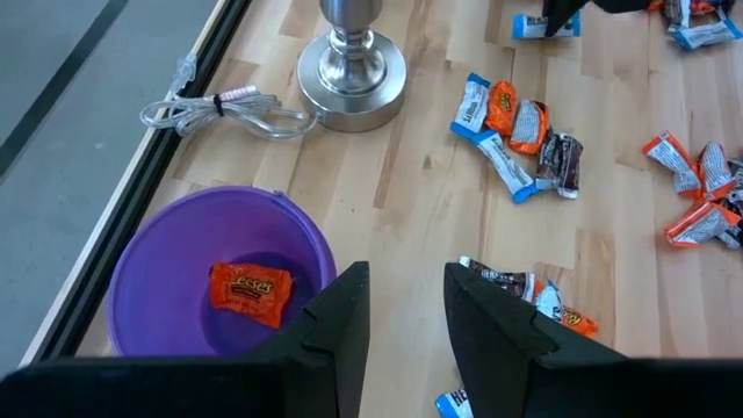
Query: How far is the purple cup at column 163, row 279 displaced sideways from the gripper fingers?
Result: left: 179 mm
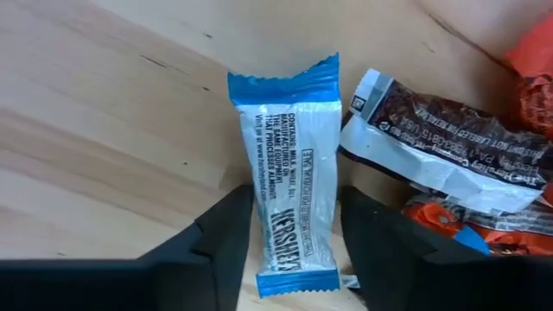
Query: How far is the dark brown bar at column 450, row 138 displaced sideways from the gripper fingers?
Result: right: 44 mm
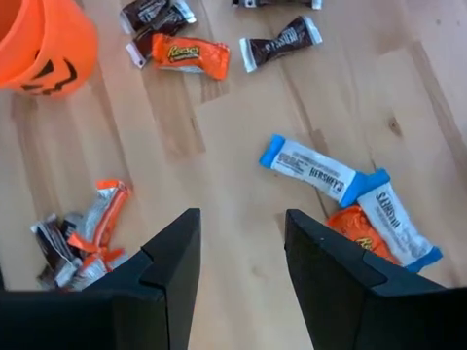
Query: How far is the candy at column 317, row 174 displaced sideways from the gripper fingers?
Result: right: 75 mm
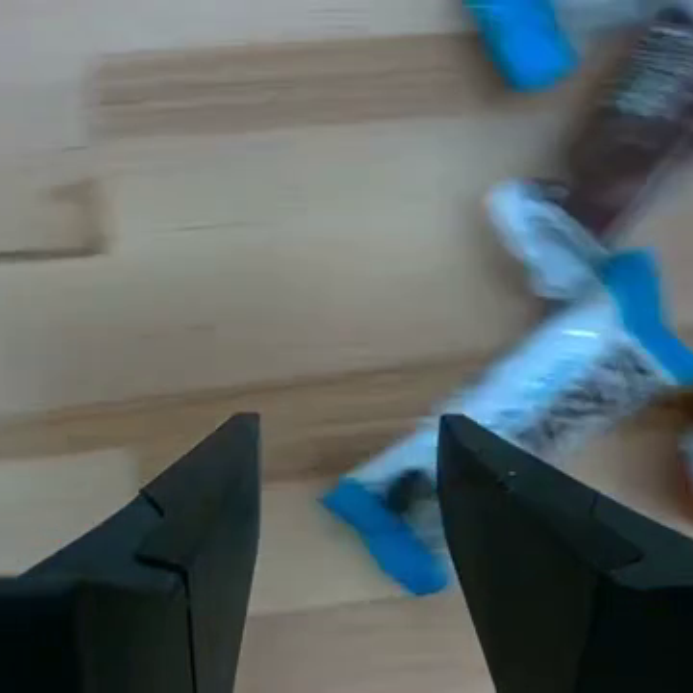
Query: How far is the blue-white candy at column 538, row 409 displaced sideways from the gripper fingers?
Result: right: 41 mm
